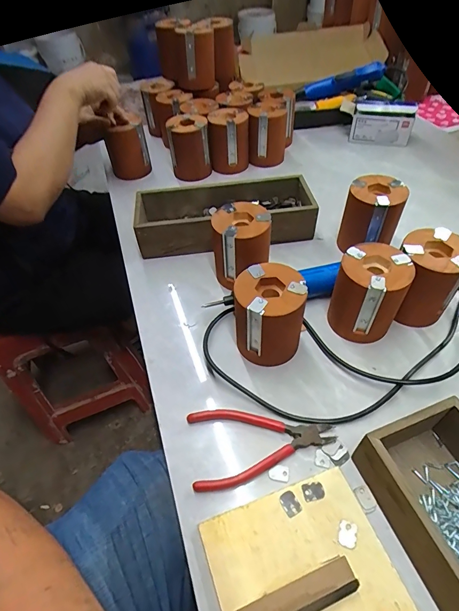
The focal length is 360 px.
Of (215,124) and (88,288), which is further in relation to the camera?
(88,288)

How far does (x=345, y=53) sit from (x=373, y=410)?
0.91 meters

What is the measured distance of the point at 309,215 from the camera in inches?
21.26

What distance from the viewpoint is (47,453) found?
1.13m

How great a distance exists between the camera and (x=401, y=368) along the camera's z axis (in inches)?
16.62

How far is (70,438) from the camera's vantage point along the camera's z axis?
1124mm

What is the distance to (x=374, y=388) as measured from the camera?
0.41 m

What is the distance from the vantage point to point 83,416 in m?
1.07

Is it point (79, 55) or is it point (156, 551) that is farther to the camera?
point (79, 55)

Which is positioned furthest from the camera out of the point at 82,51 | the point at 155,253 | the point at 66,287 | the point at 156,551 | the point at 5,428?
the point at 82,51

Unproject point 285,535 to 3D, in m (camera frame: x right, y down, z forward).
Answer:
(0.049, 0.203, 0.316)

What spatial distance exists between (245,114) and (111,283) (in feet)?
1.60

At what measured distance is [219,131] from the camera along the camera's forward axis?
0.65 meters

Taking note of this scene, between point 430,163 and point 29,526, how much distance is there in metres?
0.84

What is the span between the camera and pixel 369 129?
75.5 cm

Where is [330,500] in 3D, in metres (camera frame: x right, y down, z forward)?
(0.094, 0.181, 0.331)

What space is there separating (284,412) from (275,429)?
22 millimetres

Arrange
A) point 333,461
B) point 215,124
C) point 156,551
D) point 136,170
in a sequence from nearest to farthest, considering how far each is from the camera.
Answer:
point 333,461, point 156,551, point 215,124, point 136,170

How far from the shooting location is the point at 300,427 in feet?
1.24

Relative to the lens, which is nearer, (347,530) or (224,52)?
(347,530)

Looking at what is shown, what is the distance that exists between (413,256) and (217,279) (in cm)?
25.5

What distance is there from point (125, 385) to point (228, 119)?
759mm

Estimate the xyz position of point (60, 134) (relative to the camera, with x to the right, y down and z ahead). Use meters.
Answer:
(-0.248, -0.250, 0.523)
